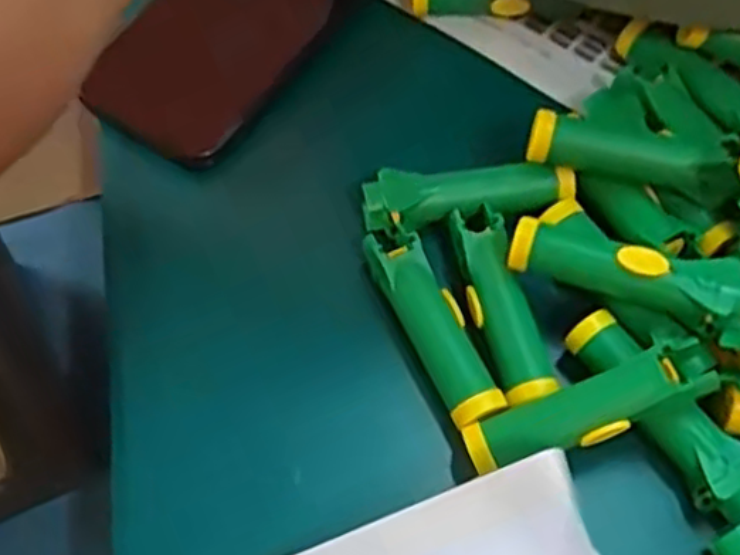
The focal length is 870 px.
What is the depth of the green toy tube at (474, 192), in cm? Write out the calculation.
Edges: (362, 202), (559, 194)
Physical size ≈ 7.7 cm
Apparent size = √((559 - 362)² + (202 - 194)²) = 197 px
Depth = focal length · physical size / apparent size = 870 · 7.7 / 197 = 34.0 cm
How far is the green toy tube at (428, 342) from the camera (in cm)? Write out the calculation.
Edges: (371, 233), (473, 423)
Physical size ≈ 7.8 cm
Apparent size = √((473 - 371)² + (423 - 233)²) = 216 px
Depth = focal length · physical size / apparent size = 870 · 7.8 / 216 = 31.4 cm
